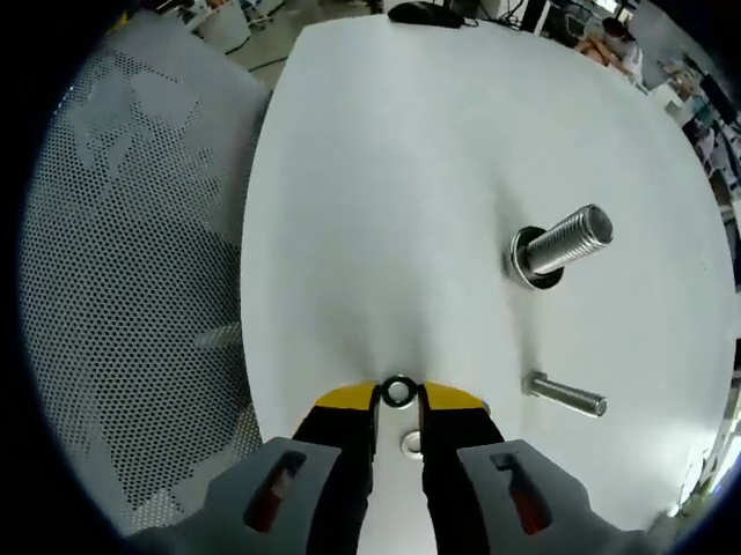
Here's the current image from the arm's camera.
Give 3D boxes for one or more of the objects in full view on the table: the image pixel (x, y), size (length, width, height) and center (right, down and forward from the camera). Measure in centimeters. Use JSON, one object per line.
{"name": "silver metal bolt", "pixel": [540, 257], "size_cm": [3.6, 2.9, 6.8], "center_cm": [9.0, -1.3, 9.9]}

